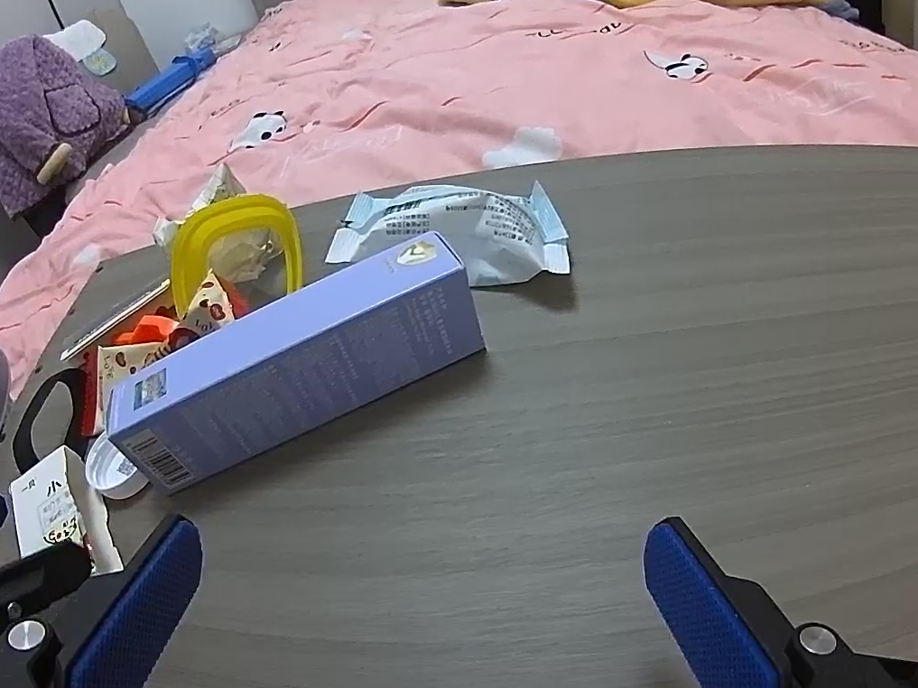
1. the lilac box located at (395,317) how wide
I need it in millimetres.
52
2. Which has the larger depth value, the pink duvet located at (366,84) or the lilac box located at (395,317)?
pink duvet
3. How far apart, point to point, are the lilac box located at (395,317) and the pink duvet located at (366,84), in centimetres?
62.9
